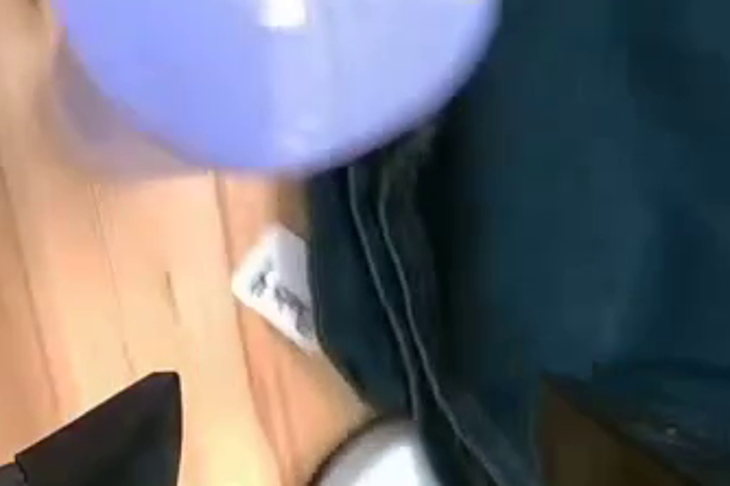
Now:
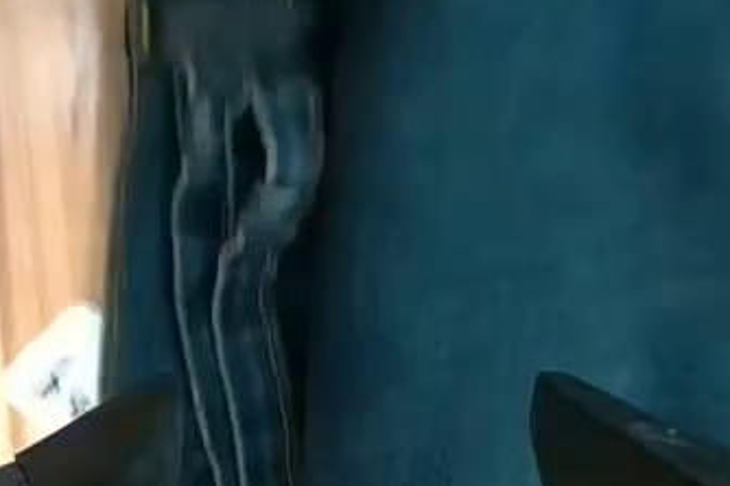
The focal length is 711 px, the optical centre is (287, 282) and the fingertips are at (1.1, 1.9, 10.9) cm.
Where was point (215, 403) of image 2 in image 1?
[387, 271]
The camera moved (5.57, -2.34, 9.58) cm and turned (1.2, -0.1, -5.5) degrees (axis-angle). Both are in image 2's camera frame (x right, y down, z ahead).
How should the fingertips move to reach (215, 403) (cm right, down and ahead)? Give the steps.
Match in image 1: (387, 271)
Lens distortion: small
Without the rotation = (387, 271) rotated by (-1.2, 0.1, 5.5) degrees = (388, 296)
Shift in x = 388 - 215 = 173 px
Pixels from centre = 388 - 287 = 101 px
Depth = (focal length * move right - pixels from centre * move ahead) / shift = (711 * 5.57 - 101 * 9.58) / 173 = (3960.27 - 967.58) / 173 = 2992.69 / 173 = 17.3 cm
Right of the camera = (x - centre x) * depth / focal length = (215 - 287) * 17.3 / 711 = -1.8 cm
Down from the camera = (y - centre y) * depth / focal length = (403 - 282) * 17.3 / 711 = 2.9 cm
From the fingertips = (right, down, depth) - fingertips = (-1.8, 2.9, 17.3) - (1.1, 1.9, 10.9) = (-2.9, 1.0, 6.4) cm
If I closed now, would that point be between the fingertips? no
